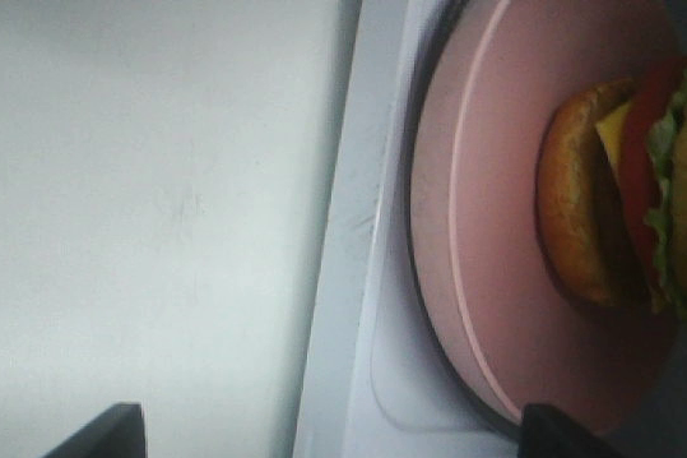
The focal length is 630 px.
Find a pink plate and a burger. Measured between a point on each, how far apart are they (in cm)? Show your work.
Pink plate: at (523, 343), depth ≈ 27.0 cm
Burger: at (639, 172), depth ≈ 24.9 cm
Difference in the image plane ≈ 7.9 cm
Depth difference = 27.0 − 24.9 = 2.1 cm
Straight-line distance = √(difference in the image plane² + depth difference²) = √(7.9² + 2.1²) = 8.2 cm
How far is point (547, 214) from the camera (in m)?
0.28
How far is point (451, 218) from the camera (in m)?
0.20
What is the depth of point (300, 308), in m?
0.28
